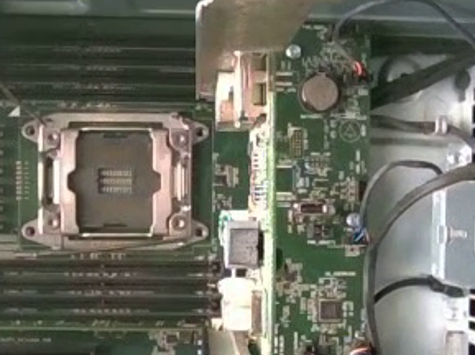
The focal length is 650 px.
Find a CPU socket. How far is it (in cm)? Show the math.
Location: (115, 175)
Endpoints: (38, 182), (191, 182)
Apparent size = 191 - 38 = 153 px
Physical size ~ 8.4 cm
Distance from the camera = focal length * physical size / apparent size = 650 * 8.4 / 153 = 35.7 cm
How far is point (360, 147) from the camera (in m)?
0.368
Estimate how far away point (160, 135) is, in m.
0.357
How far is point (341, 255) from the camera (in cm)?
36.9
